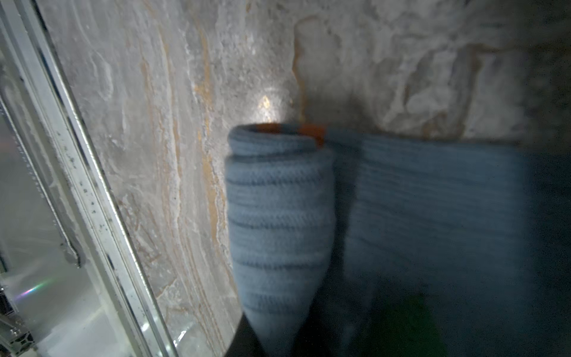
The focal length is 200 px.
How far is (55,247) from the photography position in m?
0.213

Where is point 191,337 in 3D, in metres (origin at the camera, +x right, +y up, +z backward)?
(-0.063, -0.117, -0.152)

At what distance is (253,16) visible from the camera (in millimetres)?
76

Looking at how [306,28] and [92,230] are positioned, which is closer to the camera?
[306,28]

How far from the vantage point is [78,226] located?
0.178m

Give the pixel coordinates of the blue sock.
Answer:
(278, 217)

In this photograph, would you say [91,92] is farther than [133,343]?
No

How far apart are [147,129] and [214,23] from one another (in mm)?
68

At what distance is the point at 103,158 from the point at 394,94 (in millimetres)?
181

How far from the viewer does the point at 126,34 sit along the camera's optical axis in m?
0.105

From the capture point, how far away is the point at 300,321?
0.062 m

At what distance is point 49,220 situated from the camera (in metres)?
0.200

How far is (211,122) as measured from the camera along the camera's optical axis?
0.315 ft

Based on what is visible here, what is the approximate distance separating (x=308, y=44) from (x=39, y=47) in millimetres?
198

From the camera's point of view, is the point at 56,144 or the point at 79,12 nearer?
the point at 79,12

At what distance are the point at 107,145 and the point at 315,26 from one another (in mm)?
150

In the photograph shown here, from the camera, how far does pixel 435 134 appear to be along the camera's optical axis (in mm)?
61

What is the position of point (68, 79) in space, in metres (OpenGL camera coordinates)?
(-0.143, 0.061, -0.138)
